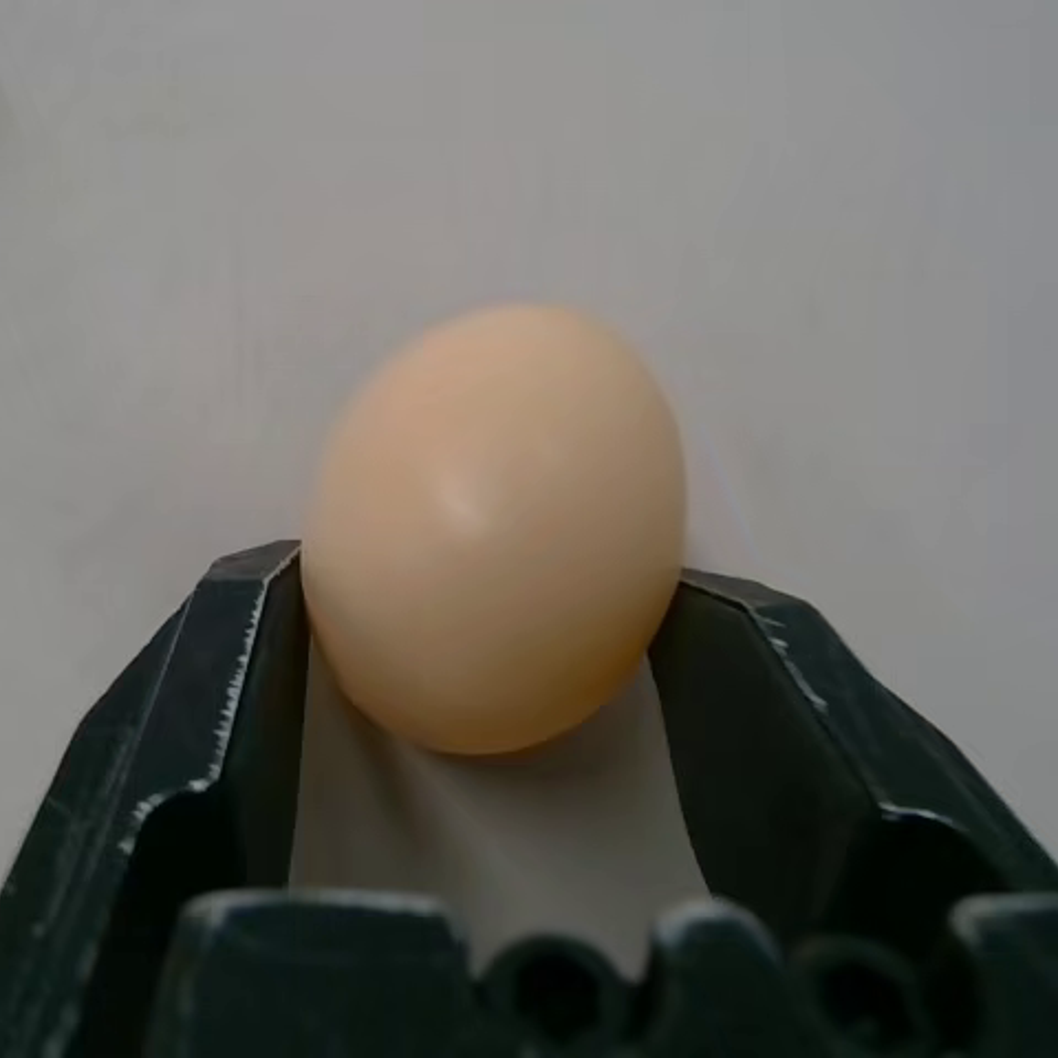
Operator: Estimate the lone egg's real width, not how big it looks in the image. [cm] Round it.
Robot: 4
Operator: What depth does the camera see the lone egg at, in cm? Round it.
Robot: 8
